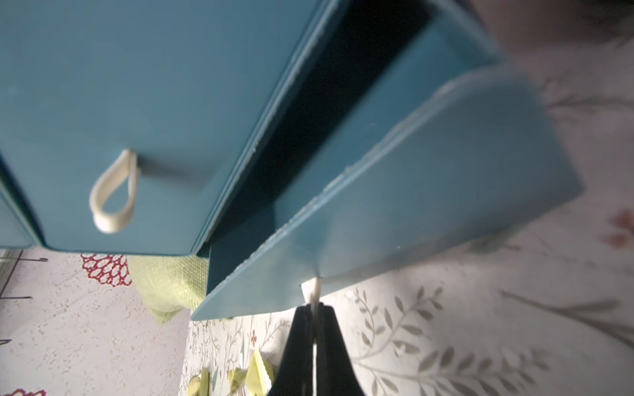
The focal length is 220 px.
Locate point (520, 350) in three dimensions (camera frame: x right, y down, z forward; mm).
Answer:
(67, 48, 72)

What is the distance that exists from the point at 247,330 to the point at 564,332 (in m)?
0.26

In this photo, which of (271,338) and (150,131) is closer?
(150,131)

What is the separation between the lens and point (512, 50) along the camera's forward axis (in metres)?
0.09

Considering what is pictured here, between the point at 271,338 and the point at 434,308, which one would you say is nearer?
the point at 434,308

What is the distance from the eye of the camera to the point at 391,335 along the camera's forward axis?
0.11m

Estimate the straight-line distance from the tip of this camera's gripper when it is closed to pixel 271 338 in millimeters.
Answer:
140

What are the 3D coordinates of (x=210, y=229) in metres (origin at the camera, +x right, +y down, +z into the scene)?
(-0.062, 0.020, 0.132)

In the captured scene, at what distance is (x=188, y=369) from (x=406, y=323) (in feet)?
1.77

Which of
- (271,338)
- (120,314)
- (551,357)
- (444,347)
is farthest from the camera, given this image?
(120,314)

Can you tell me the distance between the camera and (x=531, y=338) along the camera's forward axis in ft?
0.23

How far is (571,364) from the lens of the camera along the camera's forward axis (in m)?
0.06

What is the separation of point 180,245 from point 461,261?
15.5cm

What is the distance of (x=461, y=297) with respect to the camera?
88 mm

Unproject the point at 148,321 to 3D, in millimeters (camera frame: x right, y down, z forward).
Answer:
(-422, 303, 561)

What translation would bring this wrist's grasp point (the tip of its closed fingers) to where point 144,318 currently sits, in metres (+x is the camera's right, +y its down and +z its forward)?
(-0.430, 0.242, 0.464)

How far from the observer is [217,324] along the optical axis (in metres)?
0.35

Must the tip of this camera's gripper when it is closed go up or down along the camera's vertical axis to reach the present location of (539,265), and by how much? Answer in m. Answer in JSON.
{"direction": "up", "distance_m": 0.029}

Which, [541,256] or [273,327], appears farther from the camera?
[273,327]

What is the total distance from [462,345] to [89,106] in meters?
0.14

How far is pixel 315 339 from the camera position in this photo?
81 mm

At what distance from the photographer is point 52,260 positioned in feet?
1.65

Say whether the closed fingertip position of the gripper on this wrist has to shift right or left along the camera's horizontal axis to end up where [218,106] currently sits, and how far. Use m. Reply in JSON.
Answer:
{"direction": "left", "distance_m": 0.029}

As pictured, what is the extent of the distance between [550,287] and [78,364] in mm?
772

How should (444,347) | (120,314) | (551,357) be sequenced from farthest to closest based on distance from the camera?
(120,314)
(444,347)
(551,357)

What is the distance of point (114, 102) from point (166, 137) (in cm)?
1.5

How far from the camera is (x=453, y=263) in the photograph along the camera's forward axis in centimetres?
9.3
